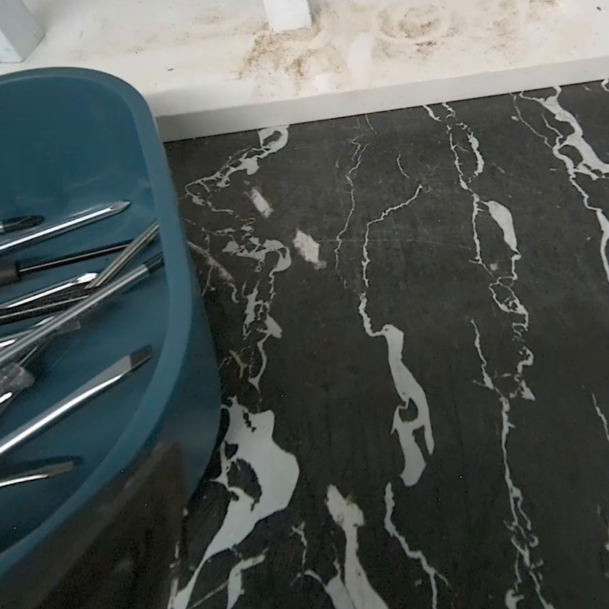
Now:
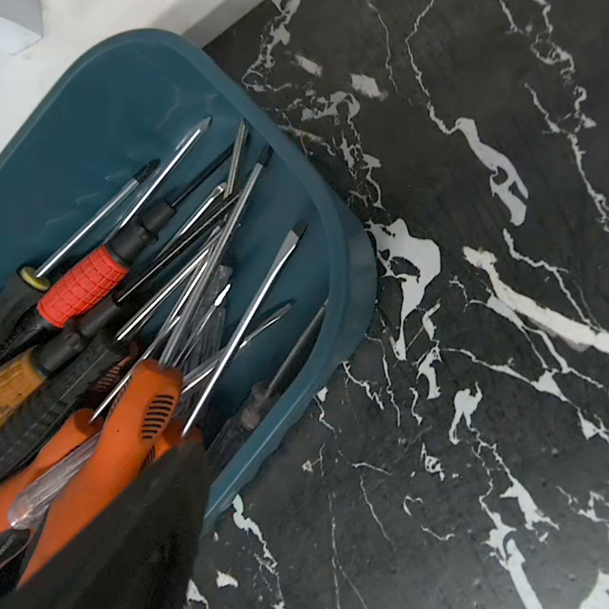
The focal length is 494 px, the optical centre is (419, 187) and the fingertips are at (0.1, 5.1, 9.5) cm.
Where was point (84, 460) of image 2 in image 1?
out of view
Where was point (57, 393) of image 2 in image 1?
out of view
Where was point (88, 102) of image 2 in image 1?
[11, 117]
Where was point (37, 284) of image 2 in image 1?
out of view
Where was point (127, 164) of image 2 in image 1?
[7, 206]
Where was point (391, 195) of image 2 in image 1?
[274, 378]
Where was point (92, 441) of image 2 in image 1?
out of view
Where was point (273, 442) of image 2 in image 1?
out of view
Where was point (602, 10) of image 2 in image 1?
[570, 282]
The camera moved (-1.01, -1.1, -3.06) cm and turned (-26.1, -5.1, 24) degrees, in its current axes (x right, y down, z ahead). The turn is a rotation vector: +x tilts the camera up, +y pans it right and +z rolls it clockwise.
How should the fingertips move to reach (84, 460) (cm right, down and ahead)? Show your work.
Same point in image 1: out of view, so can't triangulate
Depth ≈ 20.3 cm
Right of the camera ≈ -13.8 cm
Down from the camera ≈ 10.5 cm
From the fingertips = (right, down, depth) − fingertips = (-13.8, 10.5, 20.3) − (0.1, 5.1, 9.5) = (-13.9, 5.4, 10.8) cm
Between the fingers? no
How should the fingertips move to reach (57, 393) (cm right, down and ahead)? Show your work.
Same point in image 1: out of view, so can't triangulate
Depth ≈ 21.5 cm
Right of the camera ≈ -15.8 cm
Down from the camera ≈ 8.4 cm
From the fingertips = (right, down, depth) − fingertips = (-15.8, 8.4, 21.5) − (0.1, 5.1, 9.5) = (-15.9, 3.3, 12.0) cm
Between the fingers? no
